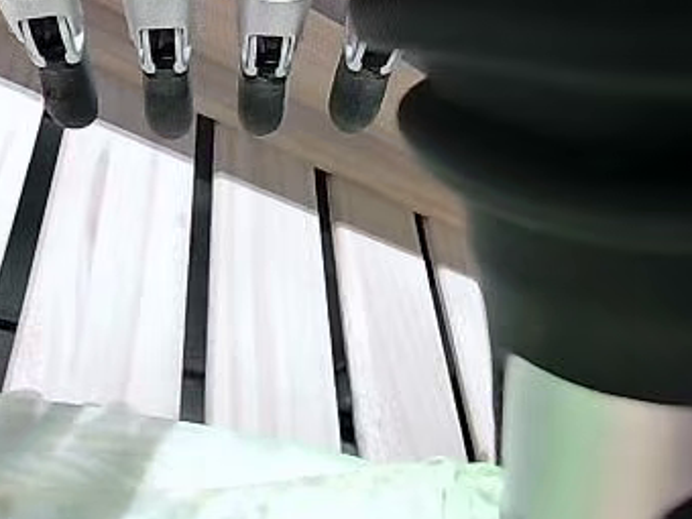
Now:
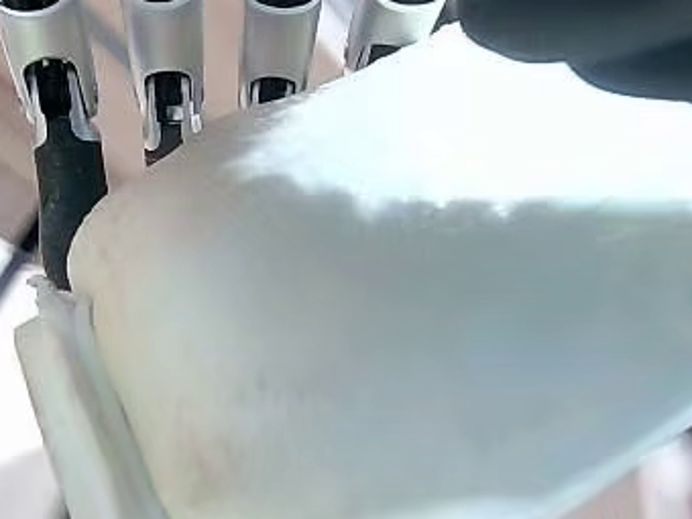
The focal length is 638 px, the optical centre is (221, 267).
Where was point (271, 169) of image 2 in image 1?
out of view
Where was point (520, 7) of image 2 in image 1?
on the gripper
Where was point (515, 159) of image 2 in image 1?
out of view
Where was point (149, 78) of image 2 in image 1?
on the gripper
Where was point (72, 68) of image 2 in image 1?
on the gripper
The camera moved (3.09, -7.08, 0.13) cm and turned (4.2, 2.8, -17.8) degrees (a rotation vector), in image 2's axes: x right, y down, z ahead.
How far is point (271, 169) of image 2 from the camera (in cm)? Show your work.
In image 1: out of view, so can't triangulate
Depth by eye ≈ 10.6 cm
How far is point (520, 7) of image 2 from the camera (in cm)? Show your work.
In image 1: it moves with the camera, so can't triangulate
Depth by eye ≈ 7.0 cm
